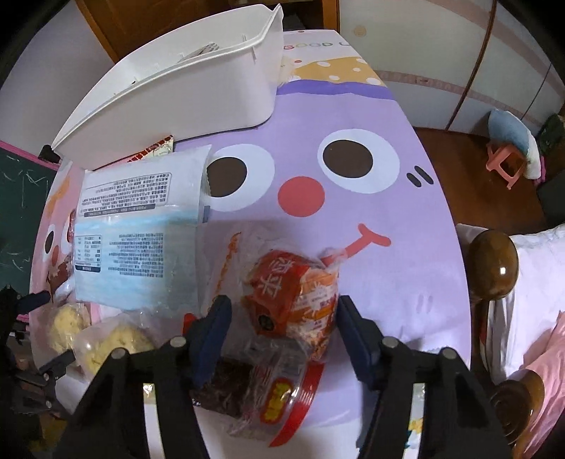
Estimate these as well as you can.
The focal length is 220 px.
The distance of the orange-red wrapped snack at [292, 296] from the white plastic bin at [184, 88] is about 6.5 inches.
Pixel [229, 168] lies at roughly 6.6 inches from the camera.
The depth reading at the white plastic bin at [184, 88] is 4.7 inches.
